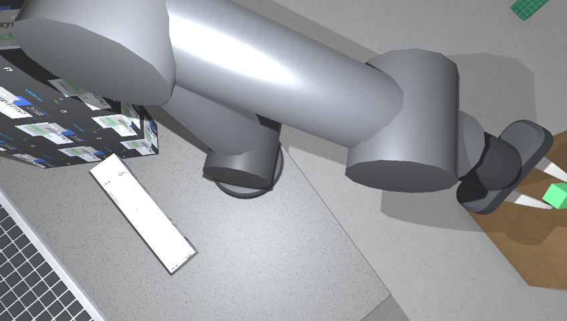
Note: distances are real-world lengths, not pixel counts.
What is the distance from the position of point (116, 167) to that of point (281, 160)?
0.27 m

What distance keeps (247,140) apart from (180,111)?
11.0 centimetres

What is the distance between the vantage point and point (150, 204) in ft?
1.63

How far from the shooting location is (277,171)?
1.738ft

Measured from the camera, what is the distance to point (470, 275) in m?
1.22

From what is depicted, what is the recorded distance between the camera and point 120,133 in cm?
45.2

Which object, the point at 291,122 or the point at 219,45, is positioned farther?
the point at 291,122

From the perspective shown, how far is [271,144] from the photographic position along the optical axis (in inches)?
17.26

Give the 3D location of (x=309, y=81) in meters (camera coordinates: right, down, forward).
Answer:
(0.019, -0.059, 0.238)

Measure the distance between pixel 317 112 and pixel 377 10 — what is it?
1545mm

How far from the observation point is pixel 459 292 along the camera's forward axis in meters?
1.20

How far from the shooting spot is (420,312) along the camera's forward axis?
1.17m

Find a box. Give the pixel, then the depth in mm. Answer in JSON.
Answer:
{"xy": [144, 212], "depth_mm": 491}

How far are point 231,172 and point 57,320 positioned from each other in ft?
1.09

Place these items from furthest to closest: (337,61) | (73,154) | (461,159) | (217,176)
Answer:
(73,154), (217,176), (461,159), (337,61)

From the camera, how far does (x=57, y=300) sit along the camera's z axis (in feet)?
1.52

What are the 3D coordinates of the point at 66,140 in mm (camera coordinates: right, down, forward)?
(-305, -28, 446)

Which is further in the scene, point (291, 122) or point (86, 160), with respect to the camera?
point (86, 160)
